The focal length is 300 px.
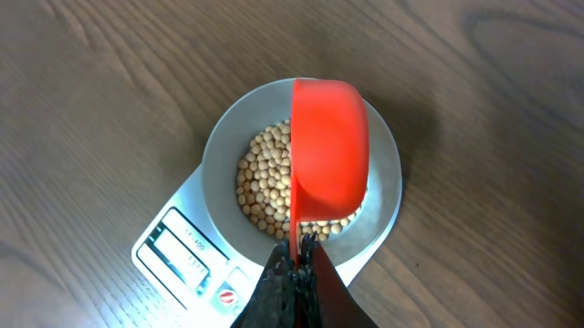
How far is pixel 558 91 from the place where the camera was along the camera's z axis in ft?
0.820

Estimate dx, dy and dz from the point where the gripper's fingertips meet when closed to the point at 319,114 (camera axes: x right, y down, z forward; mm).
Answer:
(10, -51, 3)

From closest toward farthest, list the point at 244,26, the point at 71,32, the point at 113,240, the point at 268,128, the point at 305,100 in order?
1. the point at 305,100
2. the point at 268,128
3. the point at 113,240
4. the point at 244,26
5. the point at 71,32

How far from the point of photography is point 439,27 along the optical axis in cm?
27.2

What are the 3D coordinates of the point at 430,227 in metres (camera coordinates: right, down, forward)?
(0.115, 0.053, 0.241)

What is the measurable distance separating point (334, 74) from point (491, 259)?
0.663 ft

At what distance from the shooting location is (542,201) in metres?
0.236

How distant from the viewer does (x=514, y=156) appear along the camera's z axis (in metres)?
0.244

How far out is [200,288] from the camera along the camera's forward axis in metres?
0.235

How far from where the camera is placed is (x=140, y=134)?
0.285 metres

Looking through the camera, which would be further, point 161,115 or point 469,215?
point 161,115

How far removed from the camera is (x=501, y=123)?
0.821 ft

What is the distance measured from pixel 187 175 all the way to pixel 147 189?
0.133ft

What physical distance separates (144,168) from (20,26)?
228mm

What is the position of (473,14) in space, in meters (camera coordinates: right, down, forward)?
(0.170, -0.137, 0.271)

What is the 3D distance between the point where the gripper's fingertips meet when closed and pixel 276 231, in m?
0.117

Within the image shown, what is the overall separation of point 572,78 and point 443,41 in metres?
0.110

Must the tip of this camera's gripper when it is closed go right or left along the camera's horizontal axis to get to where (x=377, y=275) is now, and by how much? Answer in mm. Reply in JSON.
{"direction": "right", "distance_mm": 71}

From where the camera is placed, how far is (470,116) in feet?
0.834

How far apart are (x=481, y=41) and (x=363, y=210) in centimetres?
19.8

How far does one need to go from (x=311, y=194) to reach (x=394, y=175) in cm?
9.6

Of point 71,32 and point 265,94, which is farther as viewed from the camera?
point 71,32

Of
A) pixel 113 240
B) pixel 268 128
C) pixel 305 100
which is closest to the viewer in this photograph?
pixel 305 100

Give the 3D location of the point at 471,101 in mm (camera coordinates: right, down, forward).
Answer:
(159, -53, 256)

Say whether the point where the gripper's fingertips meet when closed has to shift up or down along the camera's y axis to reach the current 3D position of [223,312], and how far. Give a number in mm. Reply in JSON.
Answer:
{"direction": "down", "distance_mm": 83}

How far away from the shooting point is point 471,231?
0.237 metres
